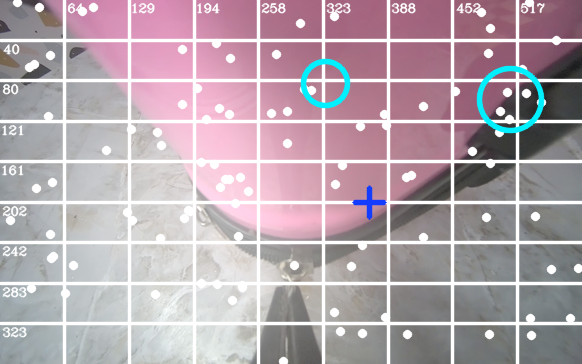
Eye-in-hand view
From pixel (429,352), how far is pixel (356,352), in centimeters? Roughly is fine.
Going straight from pixel (429,352) to pixel (356,352) covers 5 cm.
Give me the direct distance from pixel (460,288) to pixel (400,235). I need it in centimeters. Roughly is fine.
The Euclidean distance from pixel (460,288) to pixel (400,235) measures 6 cm.
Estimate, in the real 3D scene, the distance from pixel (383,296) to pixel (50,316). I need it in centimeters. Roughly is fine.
As the crow flies, pixel (383,296) to pixel (50,316) is 32 cm.
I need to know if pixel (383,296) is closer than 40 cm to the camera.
Yes.
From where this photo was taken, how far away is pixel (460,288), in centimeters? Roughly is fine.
The range from the camera to pixel (460,288) is 17 cm.
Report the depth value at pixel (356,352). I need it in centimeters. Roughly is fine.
The range from the camera to pixel (356,352) is 16 cm.
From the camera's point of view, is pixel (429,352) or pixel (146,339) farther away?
Between pixel (146,339) and pixel (429,352), the more distant from the lens is pixel (146,339).
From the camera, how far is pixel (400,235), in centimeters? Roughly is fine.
Pixel (400,235) has a depth from the camera of 19 cm.
